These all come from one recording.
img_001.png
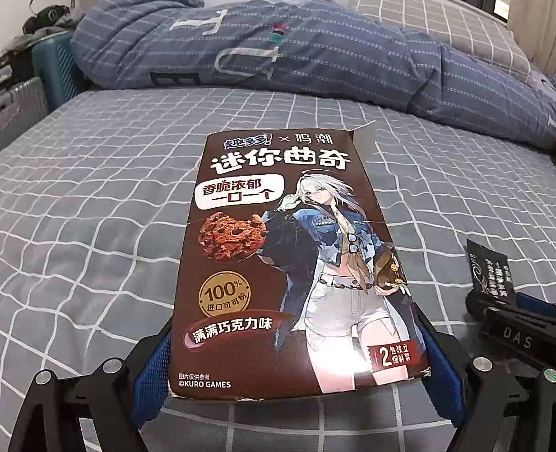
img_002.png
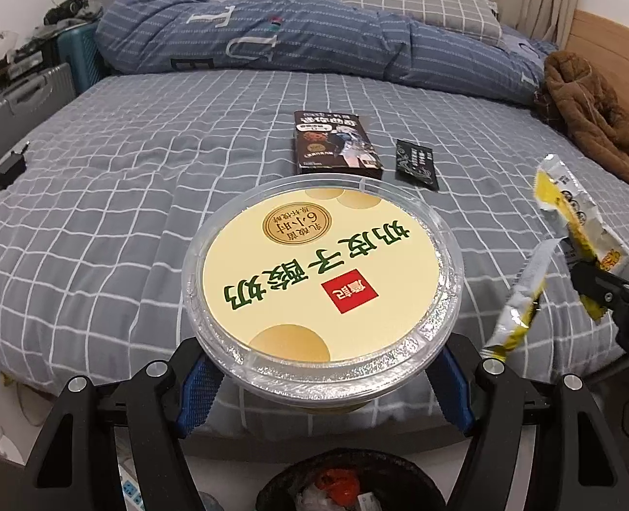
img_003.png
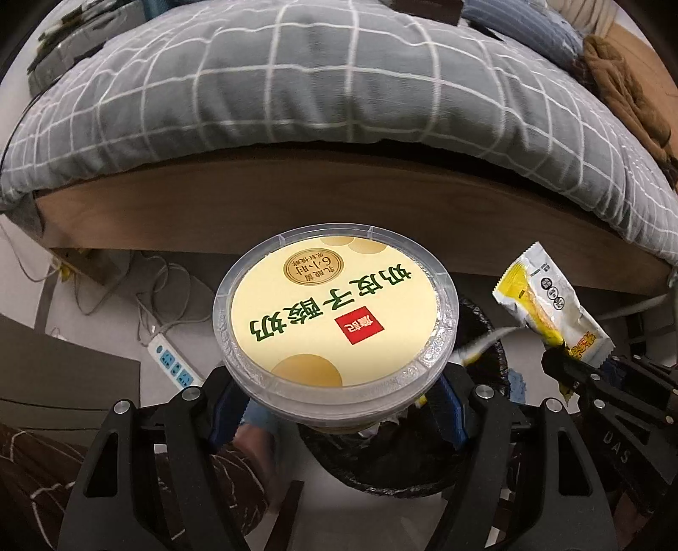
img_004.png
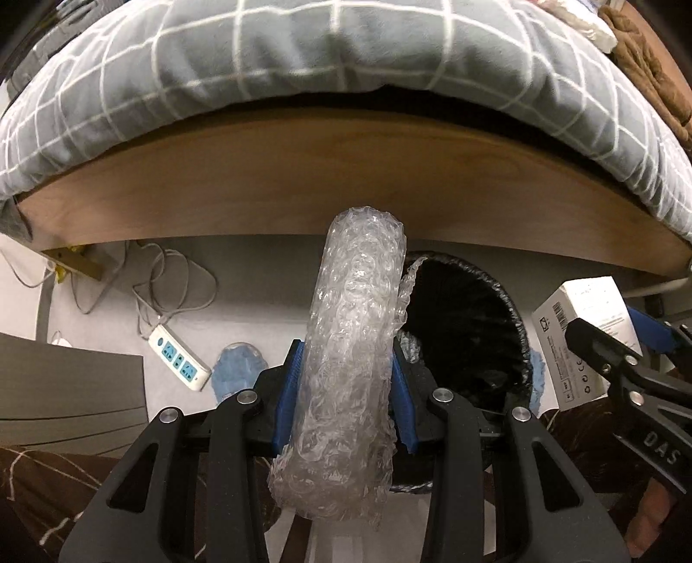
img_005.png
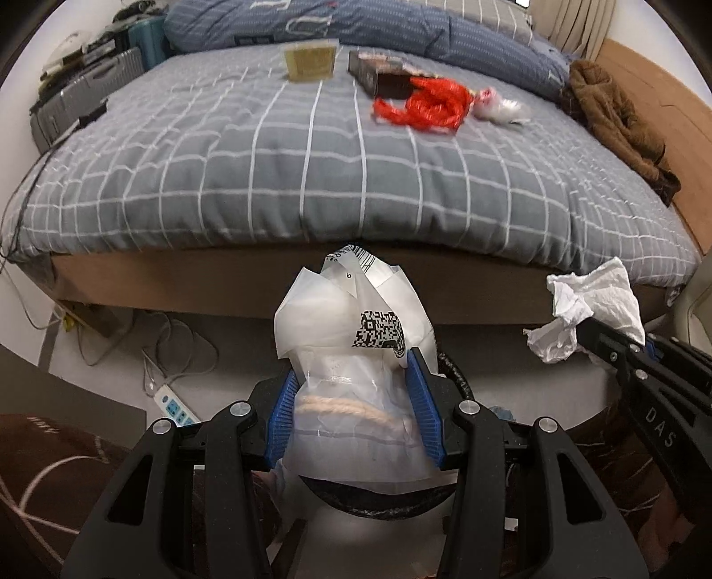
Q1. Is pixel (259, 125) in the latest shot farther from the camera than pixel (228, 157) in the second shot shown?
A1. no

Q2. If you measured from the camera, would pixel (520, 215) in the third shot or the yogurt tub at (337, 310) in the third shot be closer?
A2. the yogurt tub at (337, 310) in the third shot

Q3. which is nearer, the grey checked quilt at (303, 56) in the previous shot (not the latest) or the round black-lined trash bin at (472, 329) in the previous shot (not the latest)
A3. the grey checked quilt

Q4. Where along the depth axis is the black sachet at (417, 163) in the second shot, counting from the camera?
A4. roughly 0.399 m

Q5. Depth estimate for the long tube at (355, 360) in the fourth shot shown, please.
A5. roughly 0.093 m

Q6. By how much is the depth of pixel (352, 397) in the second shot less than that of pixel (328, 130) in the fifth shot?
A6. 0.157 m

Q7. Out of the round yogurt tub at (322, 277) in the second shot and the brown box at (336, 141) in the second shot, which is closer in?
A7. the round yogurt tub

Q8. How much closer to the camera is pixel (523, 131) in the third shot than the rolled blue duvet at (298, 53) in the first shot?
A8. 0.421 m

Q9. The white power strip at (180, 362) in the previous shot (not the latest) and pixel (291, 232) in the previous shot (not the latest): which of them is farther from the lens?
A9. the white power strip at (180, 362) in the previous shot (not the latest)

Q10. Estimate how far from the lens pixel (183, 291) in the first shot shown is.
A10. roughly 0.099 m

